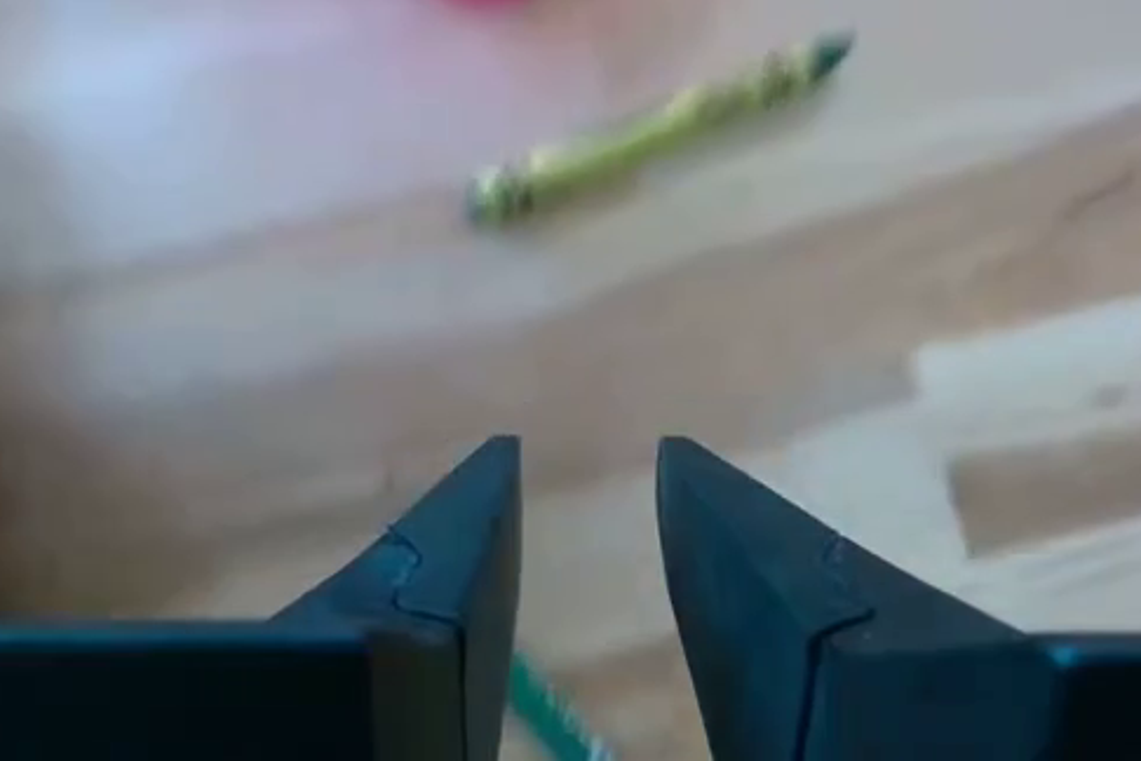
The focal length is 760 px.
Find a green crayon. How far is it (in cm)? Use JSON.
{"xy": [520, 186], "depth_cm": 16.0}
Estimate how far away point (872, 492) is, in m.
0.154
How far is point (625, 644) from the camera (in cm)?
14.8
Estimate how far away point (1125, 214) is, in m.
0.164
